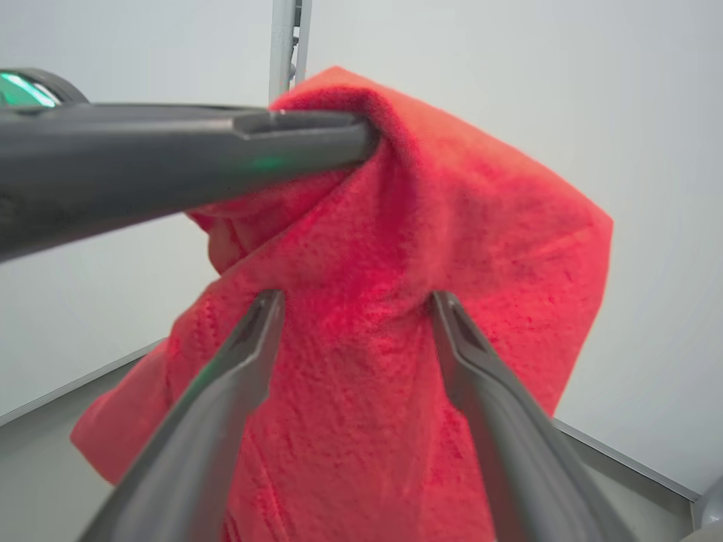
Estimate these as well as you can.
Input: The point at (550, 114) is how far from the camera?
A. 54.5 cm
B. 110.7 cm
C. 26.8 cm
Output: A.
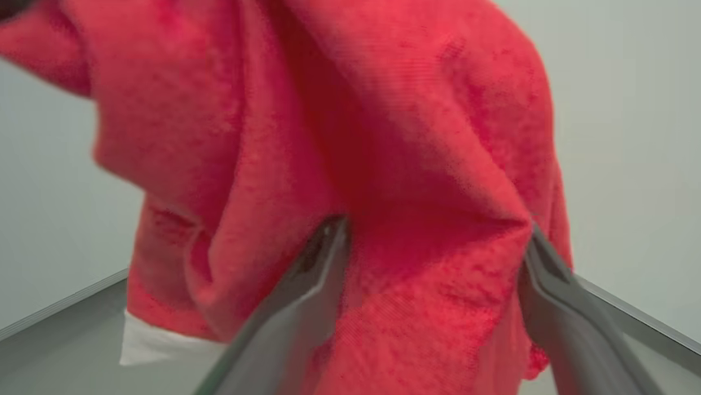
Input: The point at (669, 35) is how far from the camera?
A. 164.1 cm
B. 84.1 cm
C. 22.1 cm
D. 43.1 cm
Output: D.
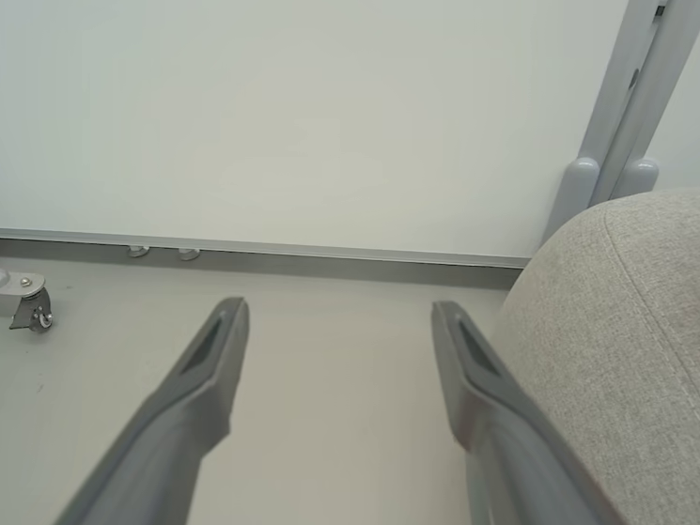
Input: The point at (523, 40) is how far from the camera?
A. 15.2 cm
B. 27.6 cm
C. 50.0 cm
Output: C.
